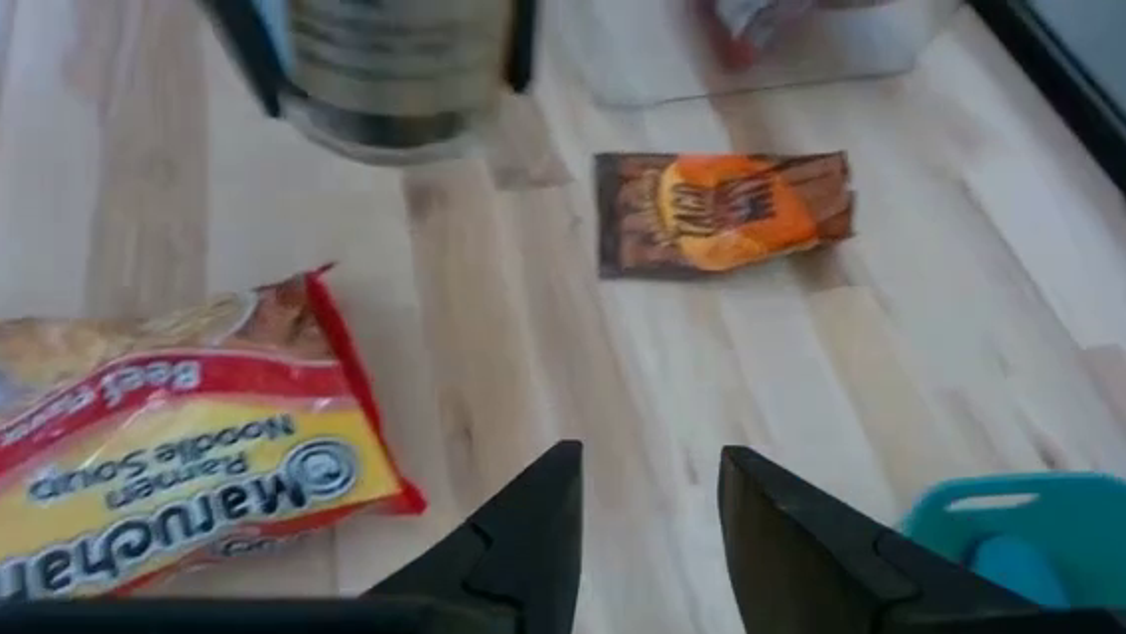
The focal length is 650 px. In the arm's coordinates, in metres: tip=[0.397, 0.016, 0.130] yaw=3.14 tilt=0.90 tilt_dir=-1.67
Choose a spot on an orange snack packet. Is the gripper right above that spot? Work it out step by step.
Orange snack packet: at (723, 205)
Spot straight below the gripper: (579, 611)
Offset right in the image ≈ 0.069 m
Offset up in the image ≈ 0.188 m
Image right, in the arm's axes = (cos(yaw), sin(yaw)) = (cos(3.14), sin(3.14)) = (-1.000, 0.002)
Image up, in the arm's axes = (-sin(yaw), cos(yaw)) = (-0.002, -1.000)
Move = offset right × image right + offset up × image up = 0.069 × (-1.000, 0.002) + 0.188 × (-0.002, -1.000) = (-0.069, -0.188) m
Target = tip + move = (0.397, 0.016) + (-0.069, -0.188) = (0.328, -0.172) m
Length of the move = √((-0.069)² + (-0.188)²) = 0.200 m
Lined up (within 0.02 m)? 0.200 ≥ 0.02, so no
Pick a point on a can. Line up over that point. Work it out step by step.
Can: at (398, 72)
Spot straight below the gripper: (579, 611)
Offset right in the image ≈ -0.055 m
Offset up in the image ≈ 0.088 m
Image right, in the arm's axes = (cos(yaw), sin(yaw)) = (cos(3.14), sin(3.14)) = (-1.000, 0.002)
Image up, in the arm's axes = (-sin(yaw), cos(yaw)) = (-0.002, -1.000)
Move = offset right × image right + offset up × image up = -0.055 × (-1.000, 0.002) + 0.088 × (-0.002, -1.000) = (0.055, -0.088) m
Target = tip + move = (0.397, 0.016) + (0.055, -0.088) = (0.452, -0.072) m
Length of the move = √(0.055² + (-0.088)²) = 0.104 m
Lined up to begin with (within 0.02 m)? 0.104 ≥ 0.02, so no
